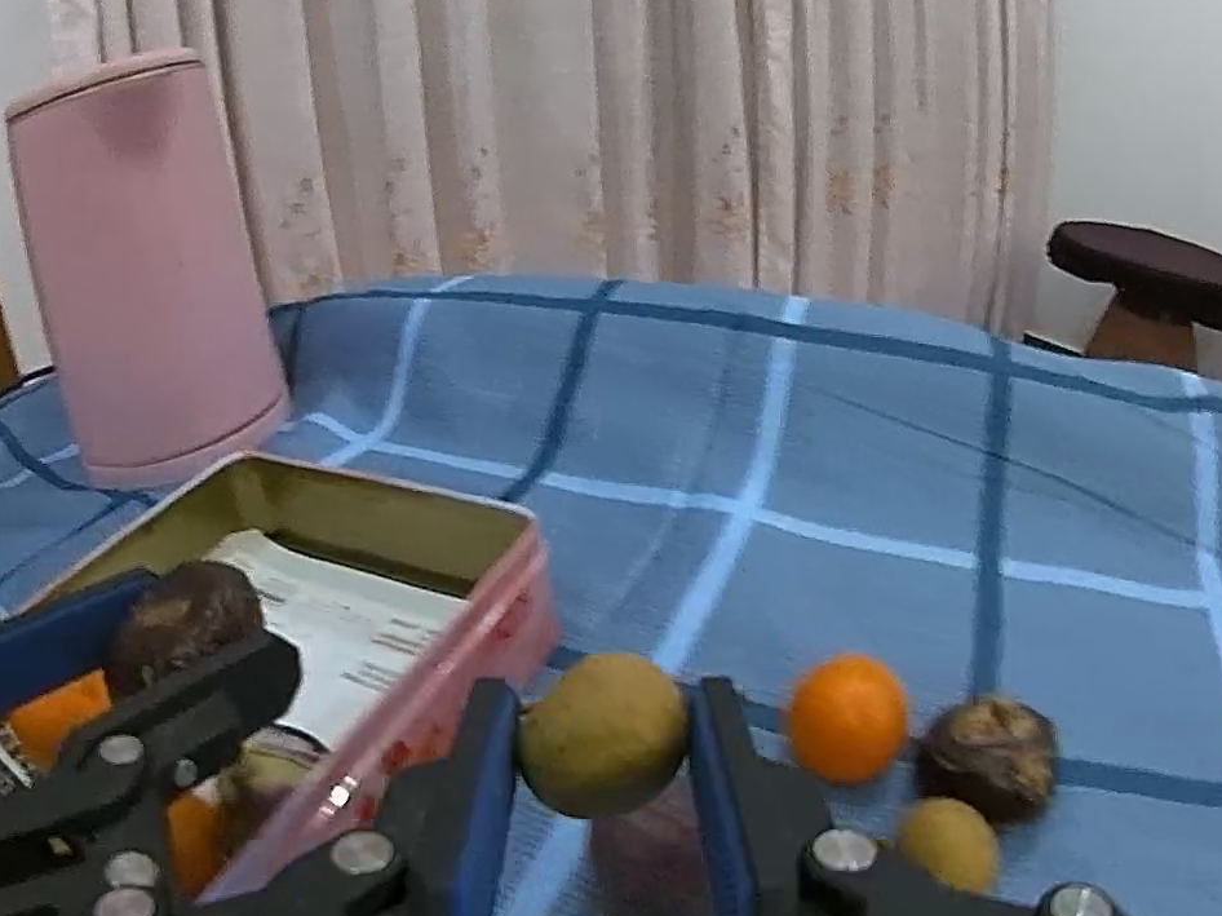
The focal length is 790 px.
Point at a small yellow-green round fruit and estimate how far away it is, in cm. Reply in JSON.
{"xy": [607, 737], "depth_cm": 10.7}
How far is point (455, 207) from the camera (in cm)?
112.1
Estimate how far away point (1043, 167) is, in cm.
200.8
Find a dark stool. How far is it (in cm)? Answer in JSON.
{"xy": [1168, 282], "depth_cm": 147.2}
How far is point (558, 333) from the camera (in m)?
0.41
